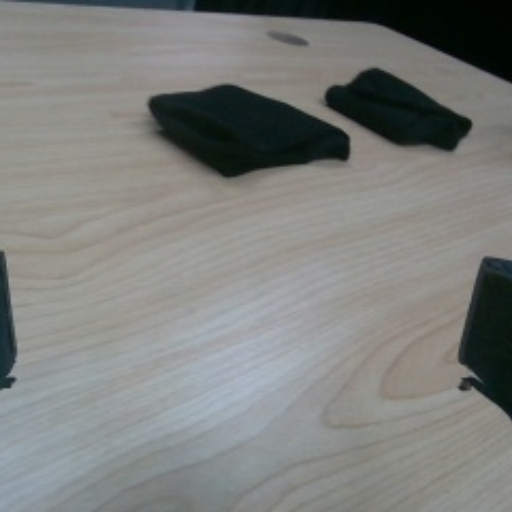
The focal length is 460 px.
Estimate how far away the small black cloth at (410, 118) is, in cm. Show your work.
Real size ≈ 9.7 cm
Edge pixels: (348, 83), (458, 145)
Apparent size = sqrt((458 - 348)^2 + (145 - 83)^2) = 126 px
Depth = focal length * real size / apparent size = 460 * 9.7 / 126 = 35.4 cm
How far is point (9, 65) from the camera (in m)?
0.328
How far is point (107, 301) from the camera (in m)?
0.175
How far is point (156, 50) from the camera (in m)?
0.413
